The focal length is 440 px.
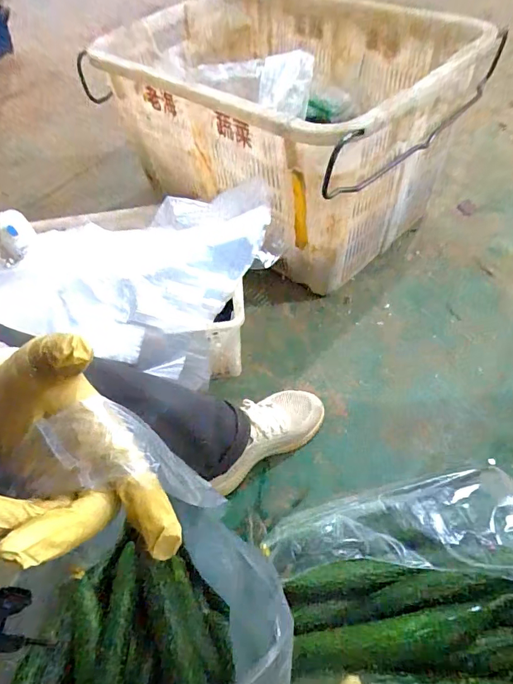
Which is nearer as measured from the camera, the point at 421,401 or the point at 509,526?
the point at 509,526

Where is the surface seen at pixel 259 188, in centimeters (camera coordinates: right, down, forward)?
(0.6, -27.6, 82.9)

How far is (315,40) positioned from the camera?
1112 mm

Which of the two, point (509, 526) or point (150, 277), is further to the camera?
point (150, 277)

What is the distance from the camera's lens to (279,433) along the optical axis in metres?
0.66

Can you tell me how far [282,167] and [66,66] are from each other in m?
1.44

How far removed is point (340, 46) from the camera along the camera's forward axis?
36.59 inches

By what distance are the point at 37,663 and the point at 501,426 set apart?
0.71 meters

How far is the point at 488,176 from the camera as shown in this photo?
1.14m

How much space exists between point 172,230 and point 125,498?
1.889ft

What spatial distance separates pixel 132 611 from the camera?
48.3cm

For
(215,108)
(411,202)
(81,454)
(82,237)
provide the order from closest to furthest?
(81,454) → (215,108) → (82,237) → (411,202)

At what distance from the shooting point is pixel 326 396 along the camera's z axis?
78.6cm

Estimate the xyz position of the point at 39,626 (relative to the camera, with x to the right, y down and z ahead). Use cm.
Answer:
(-24.3, 31.9, 47.0)

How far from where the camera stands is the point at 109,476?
0.748ft

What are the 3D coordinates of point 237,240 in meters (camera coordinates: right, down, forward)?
(-0.029, -0.155, 0.702)

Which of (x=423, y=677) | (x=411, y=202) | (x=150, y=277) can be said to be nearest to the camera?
(x=423, y=677)

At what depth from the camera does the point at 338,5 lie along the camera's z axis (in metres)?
0.96

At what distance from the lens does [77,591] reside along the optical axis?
1.612 ft

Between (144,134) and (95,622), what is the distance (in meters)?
0.91

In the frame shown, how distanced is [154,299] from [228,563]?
1.246 ft

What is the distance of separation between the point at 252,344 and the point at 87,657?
22.35 inches
